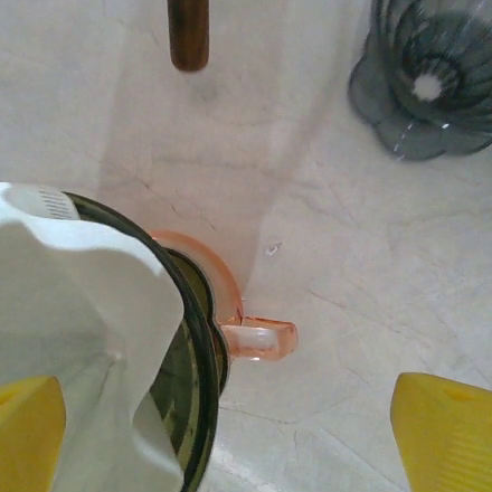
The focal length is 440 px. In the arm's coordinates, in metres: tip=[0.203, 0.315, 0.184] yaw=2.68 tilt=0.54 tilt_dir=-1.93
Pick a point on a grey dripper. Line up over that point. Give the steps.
Grey dripper: at (447, 58)
Where the gripper would land: (229, 378)
Offset right in the picture ~ 0.123 m
Offset up in the picture ~ 0.148 m
Picture right, in the arm's axes = (cos(yaw), sin(yaw)) = (cos(2.68), sin(2.68)) = (-0.895, 0.445)
Picture up, in the arm's axes = (-sin(yaw), cos(yaw)) = (-0.445, -0.895)
Move = offset right * picture right + offset up * picture up = 0.123 * (-0.895, 0.445) + 0.148 * (-0.445, -0.895) = (-0.176, -0.078) m
Target = tip + move = (0.203, 0.315) + (-0.176, -0.078) = (0.027, 0.237) m
Length of the move = sqrt((-0.176)**2 + (-0.078)**2) = 0.193 m
Lined up already (within 0.02 m)? 0.193 >= 0.02, so no
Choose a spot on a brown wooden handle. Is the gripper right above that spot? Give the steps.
Brown wooden handle: at (188, 13)
Where the gripper would land: (229, 378)
Offset right in the picture ~ -0.023 m
Offset up in the picture ~ 0.155 m
Picture right, in the arm's axes = (cos(yaw), sin(yaw)) = (cos(2.68), sin(2.68)) = (-0.895, 0.445)
Picture up, in the arm's axes = (-sin(yaw), cos(yaw)) = (-0.445, -0.895)
Move = offset right * picture right + offset up * picture up = -0.023 * (-0.895, 0.445) + 0.155 * (-0.445, -0.895) = (-0.048, -0.149) m
Target = tip + move = (0.203, 0.315) + (-0.048, -0.149) = (0.155, 0.166) m
Length of the move = sqrt((-0.048)**2 + (-0.149)**2) = 0.157 m
Lined up (within 0.02 m)? 0.157 >= 0.02, so no
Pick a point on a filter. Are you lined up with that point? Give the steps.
Filter: at (11, 287)
Where the gripper would land: (229, 378)
Offset right in the picture ~ -0.062 m
Offset up in the picture ~ 0.023 m
Picture right, in the arm's axes = (cos(yaw), sin(yaw)) = (cos(2.68), sin(2.68)) = (-0.895, 0.445)
Picture up, in the arm's axes = (-sin(yaw), cos(yaw)) = (-0.445, -0.895)
Move = offset right * picture right + offset up * picture up = -0.062 * (-0.895, 0.445) + 0.023 * (-0.445, -0.895) = (0.045, -0.048) m
Target = tip + move = (0.203, 0.315) + (0.045, -0.048) = (0.248, 0.267) m
Length of the move = sqrt(0.045**2 + (-0.048)**2) = 0.066 m
Lined up (within 0.02 m)? 0.066 >= 0.02, so no
